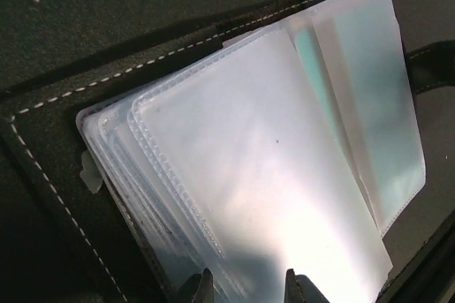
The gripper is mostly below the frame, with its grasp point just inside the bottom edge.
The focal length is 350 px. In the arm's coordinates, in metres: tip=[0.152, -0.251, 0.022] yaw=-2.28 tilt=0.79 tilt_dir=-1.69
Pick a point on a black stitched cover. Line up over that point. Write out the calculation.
Black stitched cover: pixel (44, 161)
Spot straight below the gripper: (249, 292)
Gap right in the picture ≈ -0.047 m
Gap up in the picture ≈ 0.036 m
Picture right, in the arm's axes = (cos(yaw), sin(yaw)) = (cos(-2.28), sin(-2.28)) = (-0.651, -0.759)
Picture up, in the arm's axes = (-sin(yaw), cos(yaw)) = (0.759, -0.651)
Move = gap right * picture right + gap up * picture up = -0.047 * (-0.651, -0.759) + 0.036 * (0.759, -0.651) = (0.058, 0.012) m
Target = tip + move = (0.152, -0.251) + (0.058, 0.012) = (0.210, -0.239) m
Distance to move = sqrt(0.058^2 + 0.012^2) = 0.059 m
Lined up before moving (within 0.02 m)? 0.059 >= 0.02, so no
